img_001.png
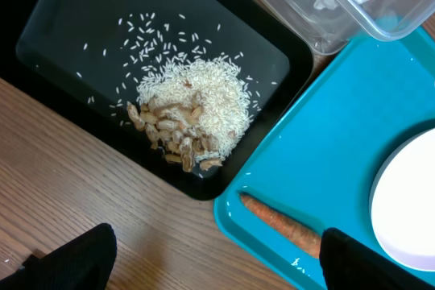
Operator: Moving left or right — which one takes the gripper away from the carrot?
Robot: left
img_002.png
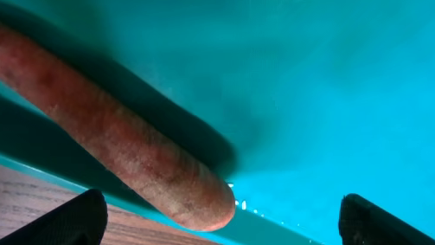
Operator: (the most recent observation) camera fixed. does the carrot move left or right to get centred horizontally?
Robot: right
